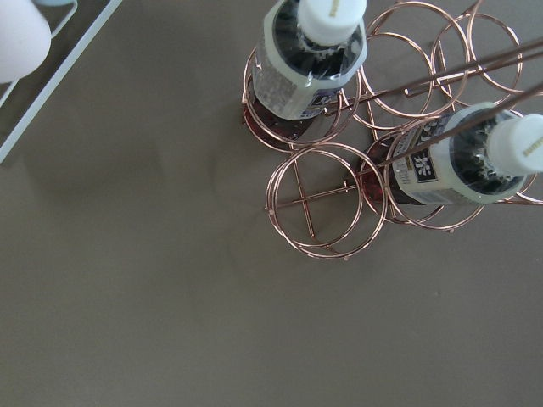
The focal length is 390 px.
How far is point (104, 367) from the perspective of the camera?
39.2 cm

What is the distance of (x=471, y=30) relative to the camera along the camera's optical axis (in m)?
0.41

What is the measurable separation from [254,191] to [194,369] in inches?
7.51

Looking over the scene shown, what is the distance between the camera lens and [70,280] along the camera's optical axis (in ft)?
1.27

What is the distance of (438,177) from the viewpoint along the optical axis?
0.26m

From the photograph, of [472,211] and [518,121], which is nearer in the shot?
[518,121]

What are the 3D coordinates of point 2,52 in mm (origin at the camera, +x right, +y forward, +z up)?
(-187, 272, 106)

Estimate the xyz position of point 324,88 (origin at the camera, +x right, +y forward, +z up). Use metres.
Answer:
(0.032, 0.243, 0.072)

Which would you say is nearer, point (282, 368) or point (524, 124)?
point (524, 124)

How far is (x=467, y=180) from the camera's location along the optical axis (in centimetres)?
24.3

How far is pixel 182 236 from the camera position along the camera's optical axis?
39.5cm

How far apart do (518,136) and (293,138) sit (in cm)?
19.5

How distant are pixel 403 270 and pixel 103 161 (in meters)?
0.32

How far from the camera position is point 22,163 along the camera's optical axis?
380mm

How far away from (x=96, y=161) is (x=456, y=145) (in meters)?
0.32

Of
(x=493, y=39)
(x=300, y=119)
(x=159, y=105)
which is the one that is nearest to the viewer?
(x=300, y=119)

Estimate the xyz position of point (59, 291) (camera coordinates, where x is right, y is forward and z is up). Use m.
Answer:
(-0.208, 0.386, -0.084)

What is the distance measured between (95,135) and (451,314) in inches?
16.18

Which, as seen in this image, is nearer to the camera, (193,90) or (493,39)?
(193,90)

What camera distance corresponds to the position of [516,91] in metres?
0.42

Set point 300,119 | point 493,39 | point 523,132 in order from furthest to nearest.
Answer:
point 493,39
point 300,119
point 523,132

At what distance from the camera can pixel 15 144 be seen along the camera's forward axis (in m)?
0.38

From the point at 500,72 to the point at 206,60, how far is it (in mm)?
310
